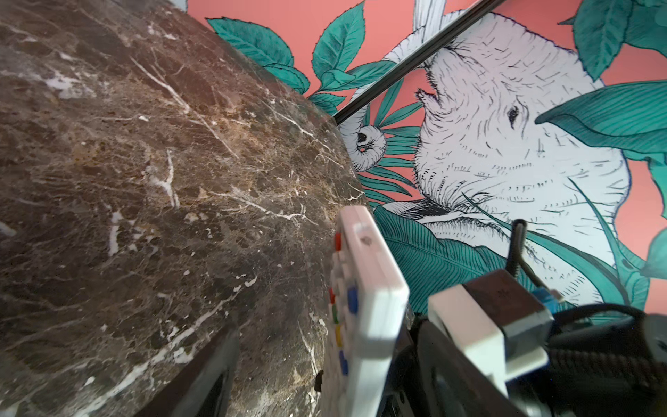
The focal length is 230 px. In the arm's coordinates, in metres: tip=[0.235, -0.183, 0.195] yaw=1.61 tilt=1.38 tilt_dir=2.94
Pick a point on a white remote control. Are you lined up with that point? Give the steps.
White remote control: pixel (369, 291)
Spot straight below the gripper: (131, 394)
Error right in the image ≈ -0.021 m, after correcting for the viewing angle (in raw pixels, the point is right of the landing spot)
Error up in the image ≈ 0.000 m
Image right, in the arm's axes = (cos(yaw), sin(yaw)) = (cos(1.61), sin(1.61)) = (-0.039, 0.999)
Image up, in the arm's axes = (-sin(yaw), cos(yaw)) = (-0.999, -0.039)
Move = error right · image right + error up · image up = -0.021 · (-0.039, 0.999) + 0.000 · (-0.999, -0.039) = (0.001, -0.021) m
Target = tip + move = (0.235, -0.183) + (0.001, -0.021) = (0.236, -0.204) m
Distance to move = √(0.001² + (-0.021)²) = 0.021 m
Lined up (within 0.02 m)? 0.021 ≥ 0.02, so no
